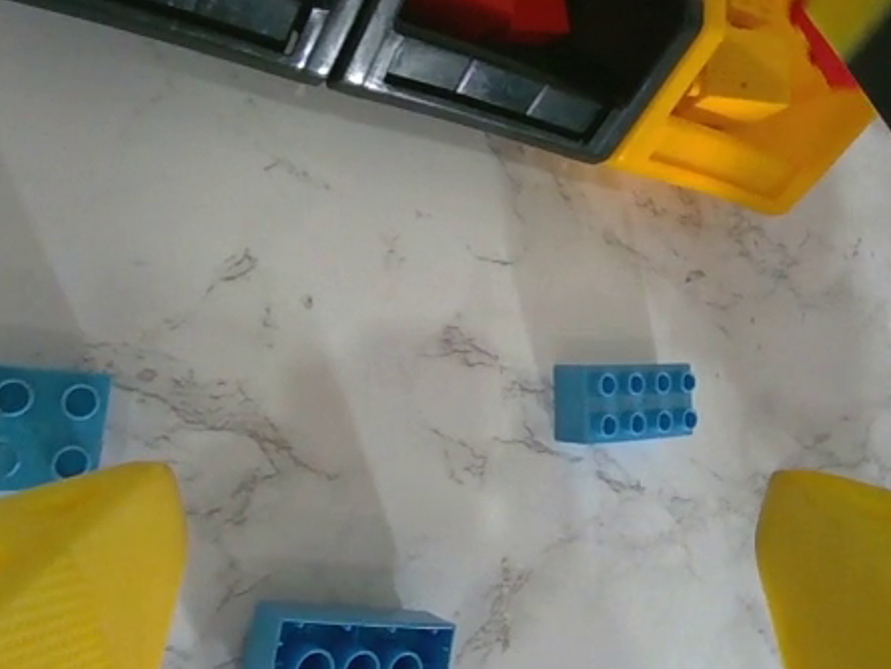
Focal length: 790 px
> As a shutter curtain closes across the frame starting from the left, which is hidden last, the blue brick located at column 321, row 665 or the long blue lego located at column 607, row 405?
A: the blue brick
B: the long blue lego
B
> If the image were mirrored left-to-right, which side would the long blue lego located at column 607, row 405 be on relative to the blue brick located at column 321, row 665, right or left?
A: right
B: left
B
